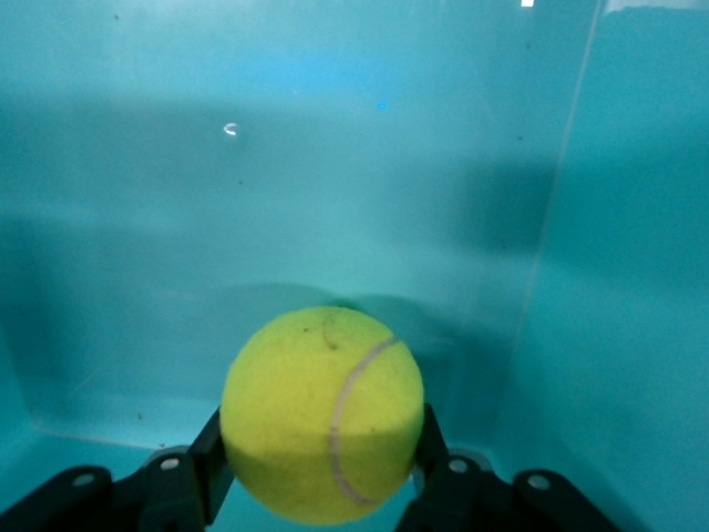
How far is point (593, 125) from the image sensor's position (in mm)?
123

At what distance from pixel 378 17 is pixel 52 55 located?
106 millimetres

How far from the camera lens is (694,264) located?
3.43 inches

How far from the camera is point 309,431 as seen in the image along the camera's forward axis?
11.8 centimetres

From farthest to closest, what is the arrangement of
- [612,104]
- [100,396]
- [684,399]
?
[100,396] > [612,104] > [684,399]

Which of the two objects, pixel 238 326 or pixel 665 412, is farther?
pixel 238 326

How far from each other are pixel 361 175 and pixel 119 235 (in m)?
0.10

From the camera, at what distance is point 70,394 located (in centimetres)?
19.6

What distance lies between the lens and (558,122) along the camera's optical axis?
13.3cm

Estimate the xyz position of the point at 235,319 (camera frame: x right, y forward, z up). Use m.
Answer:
(-0.049, 0.171, -0.021)

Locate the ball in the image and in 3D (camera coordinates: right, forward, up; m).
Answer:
[321, 410], at (-0.010, 0.119, -0.040)

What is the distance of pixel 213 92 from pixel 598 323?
0.14 metres

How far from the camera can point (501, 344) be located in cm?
16.5

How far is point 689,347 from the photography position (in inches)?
3.43

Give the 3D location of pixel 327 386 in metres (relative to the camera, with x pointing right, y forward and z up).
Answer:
(-0.008, 0.120, -0.033)

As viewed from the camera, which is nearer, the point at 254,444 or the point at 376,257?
the point at 254,444

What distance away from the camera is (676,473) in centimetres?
8.8

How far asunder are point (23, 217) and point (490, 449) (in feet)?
0.69
